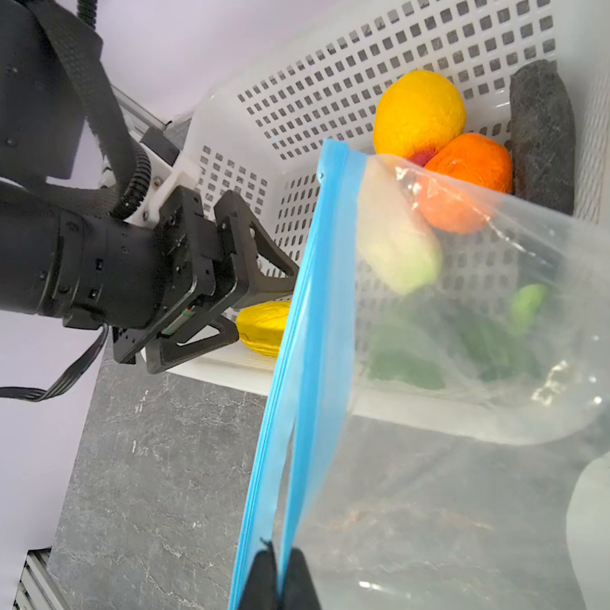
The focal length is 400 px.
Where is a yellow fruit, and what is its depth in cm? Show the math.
Pixel: (419, 123)
Edges: (377, 105), (462, 129)
Size in the image = √((462 - 377)² + (129 - 105)²) = 88 px
True size ≈ 6.1 cm
Depth = focal length · true size / size in the image = 400 · 6.1 / 88 = 27.7 cm
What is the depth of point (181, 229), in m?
0.211
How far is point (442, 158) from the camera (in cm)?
26.8
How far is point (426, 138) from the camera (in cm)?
27.4
